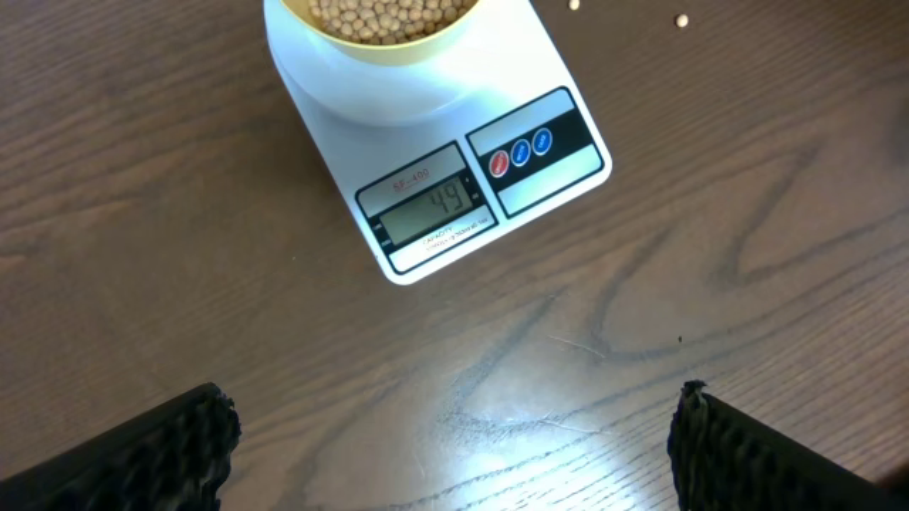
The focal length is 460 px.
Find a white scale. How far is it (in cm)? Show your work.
Location: (547, 85)
Edges: (319, 151), (547, 35)
Size in pixels = √((547 - 319)² + (151 - 35)²) = 256 px
True size ≈ 15.1 cm
Depth = focal length · true size / size in pixels = 460 · 15.1 / 256 = 27.1 cm
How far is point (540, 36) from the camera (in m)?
0.272
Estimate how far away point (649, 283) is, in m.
0.286
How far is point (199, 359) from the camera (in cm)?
28.1
